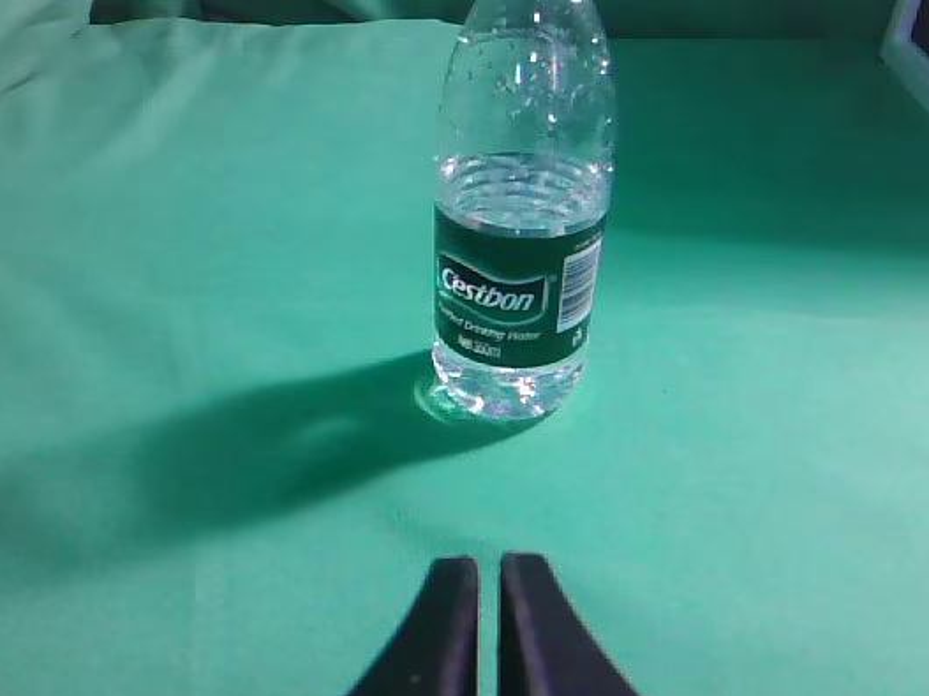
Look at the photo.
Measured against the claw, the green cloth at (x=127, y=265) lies left.
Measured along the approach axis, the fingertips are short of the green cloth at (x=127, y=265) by 12.2 inches.
